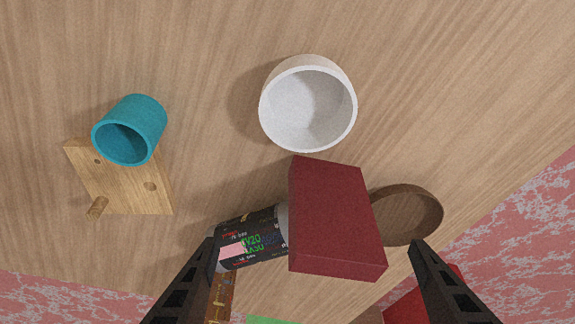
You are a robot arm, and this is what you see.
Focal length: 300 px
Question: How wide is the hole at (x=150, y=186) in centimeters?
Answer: about 1.6cm

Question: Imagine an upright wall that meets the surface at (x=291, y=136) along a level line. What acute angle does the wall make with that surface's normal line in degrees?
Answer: about 85°

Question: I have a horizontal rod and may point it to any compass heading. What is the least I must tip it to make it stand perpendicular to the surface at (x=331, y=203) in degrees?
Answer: about 0°

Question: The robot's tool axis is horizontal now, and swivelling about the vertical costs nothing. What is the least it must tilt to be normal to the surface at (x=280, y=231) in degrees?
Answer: about 46°

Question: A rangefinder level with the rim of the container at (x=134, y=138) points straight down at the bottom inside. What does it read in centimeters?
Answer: about 5.0cm

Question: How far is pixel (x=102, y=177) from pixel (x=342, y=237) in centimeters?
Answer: about 28.1cm

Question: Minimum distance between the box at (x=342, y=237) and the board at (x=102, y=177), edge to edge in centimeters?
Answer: about 14.9cm

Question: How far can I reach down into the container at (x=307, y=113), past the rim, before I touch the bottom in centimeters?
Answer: about 3.5cm

